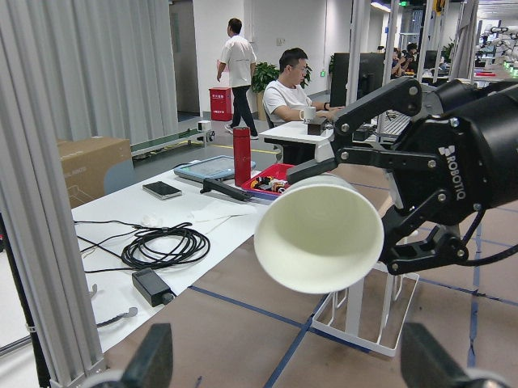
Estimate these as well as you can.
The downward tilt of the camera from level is 20 degrees.
